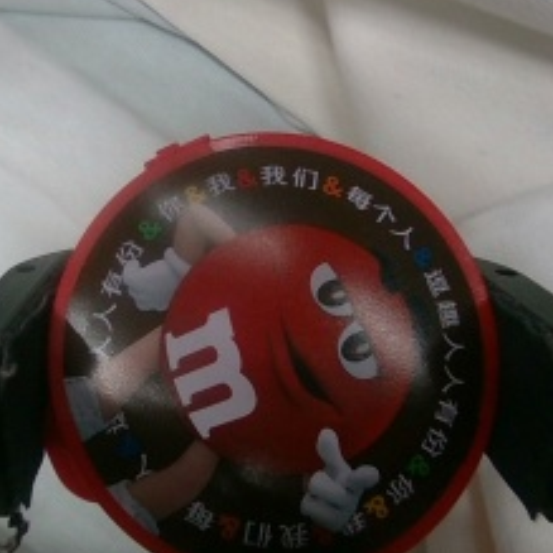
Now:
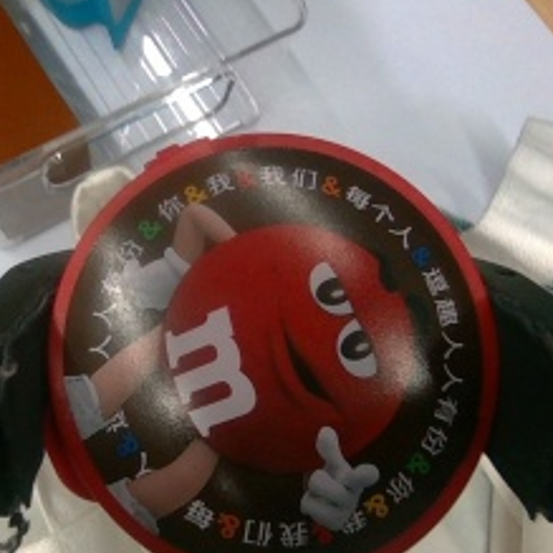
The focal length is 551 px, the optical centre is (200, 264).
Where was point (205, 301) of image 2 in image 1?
moved
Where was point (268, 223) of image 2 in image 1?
moved
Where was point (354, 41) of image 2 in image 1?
out of view
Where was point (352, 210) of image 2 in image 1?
moved
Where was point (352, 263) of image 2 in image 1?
moved
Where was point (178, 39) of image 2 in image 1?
out of view
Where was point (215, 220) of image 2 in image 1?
moved
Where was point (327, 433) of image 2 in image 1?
moved
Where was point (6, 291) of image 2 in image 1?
on the gripper
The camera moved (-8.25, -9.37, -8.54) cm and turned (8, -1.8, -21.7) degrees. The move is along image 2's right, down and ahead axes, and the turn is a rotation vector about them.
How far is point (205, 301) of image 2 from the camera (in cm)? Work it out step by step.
Match in image 1: it moved, so can't triangulate
Depth ≈ 8.1 cm
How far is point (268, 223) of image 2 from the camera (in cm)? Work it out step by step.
Match in image 1: it moved, so can't triangulate
Depth ≈ 8.2 cm
